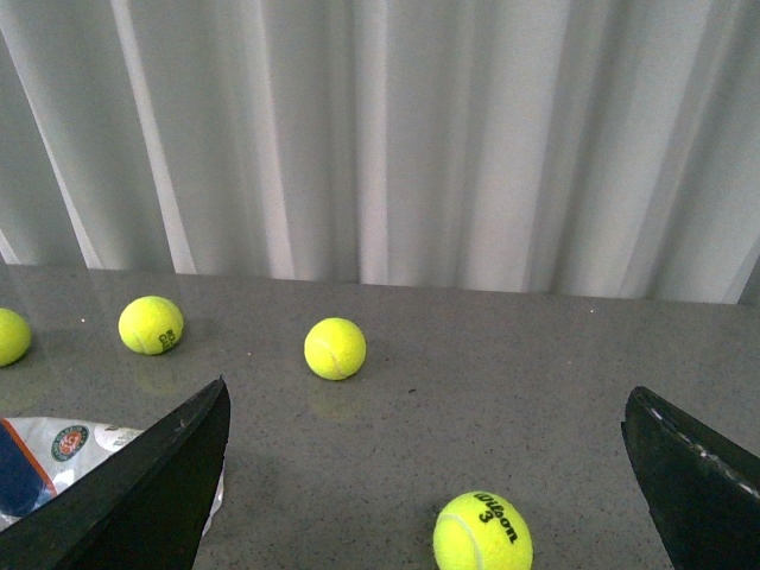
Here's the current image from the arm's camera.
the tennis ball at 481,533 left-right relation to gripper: right
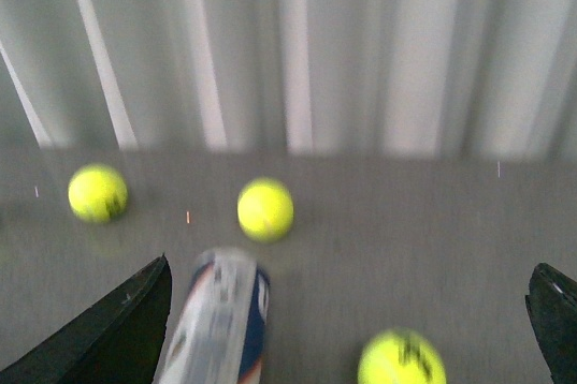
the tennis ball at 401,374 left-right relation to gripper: right
